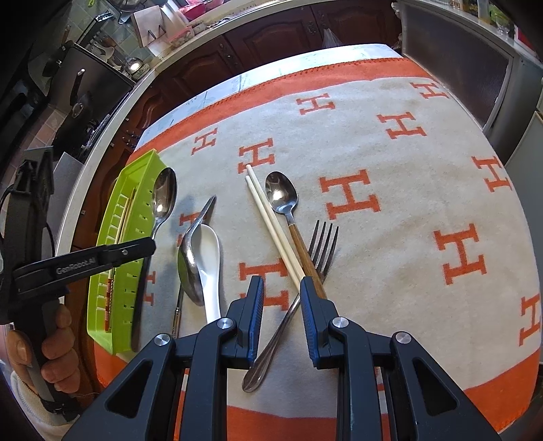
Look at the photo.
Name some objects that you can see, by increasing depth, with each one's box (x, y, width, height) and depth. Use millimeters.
- orange and white cloth: [131, 59, 410, 382]; 134 mm
- metal fork: [242, 220, 96, 172]; 146 mm
- white chopstick: [245, 165, 60, 127]; 160 mm
- metal spoon: [177, 195, 39, 111]; 179 mm
- metal spoon: [265, 171, 61, 128]; 190 mm
- white spoon: [191, 224, 30, 99]; 203 mm
- metal spoon: [131, 168, 46, 184]; 203 mm
- green plastic basket: [87, 150, 78, 204]; 307 mm

